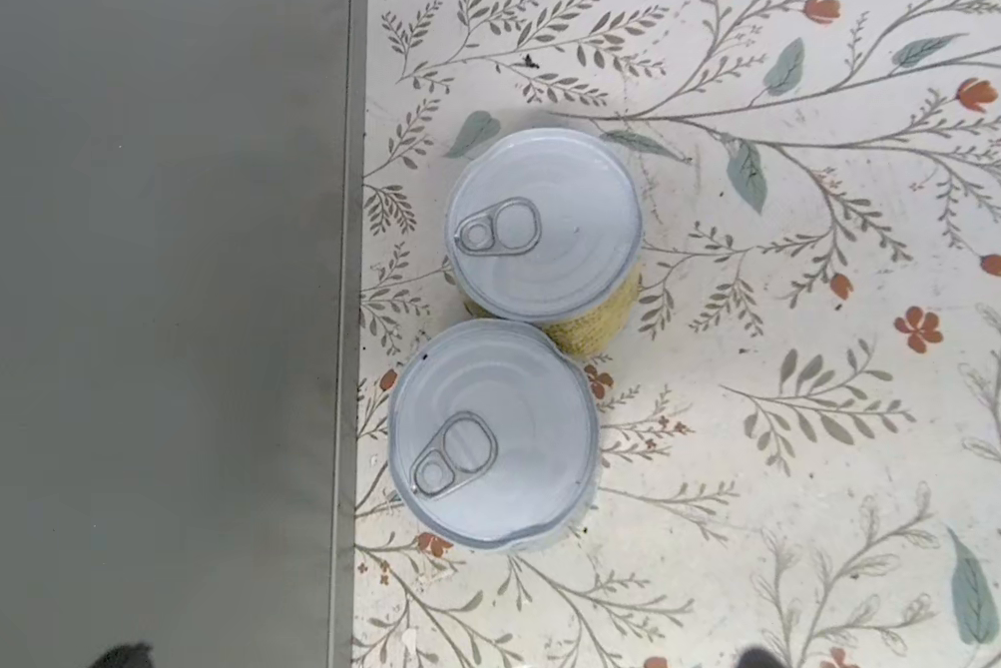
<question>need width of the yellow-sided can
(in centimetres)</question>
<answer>around 7.6 centimeters</answer>
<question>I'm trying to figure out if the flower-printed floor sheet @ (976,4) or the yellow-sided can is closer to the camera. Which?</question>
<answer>the yellow-sided can</answer>
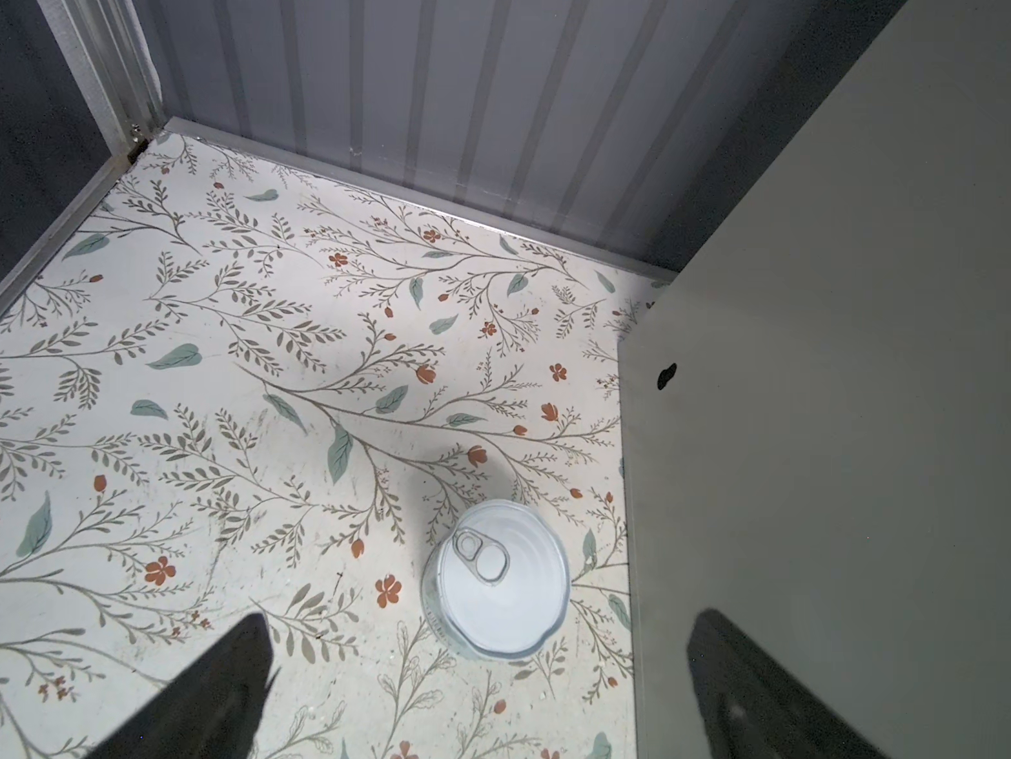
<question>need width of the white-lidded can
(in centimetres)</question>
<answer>around 7.2 centimeters</answer>
